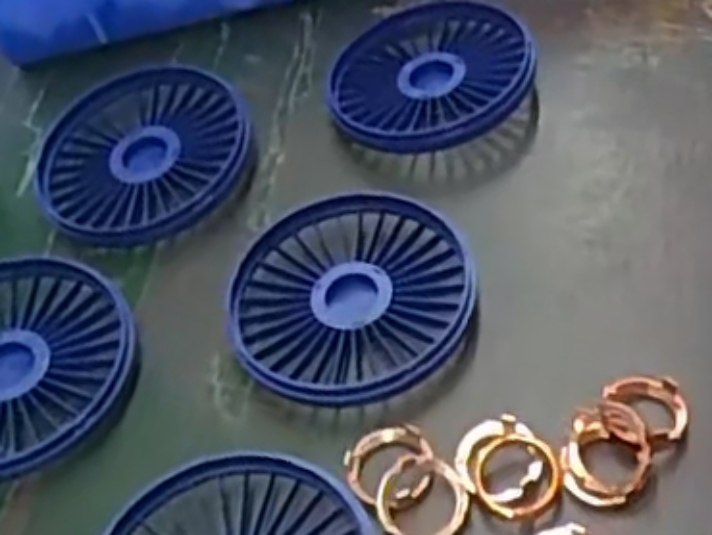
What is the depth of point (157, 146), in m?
0.46
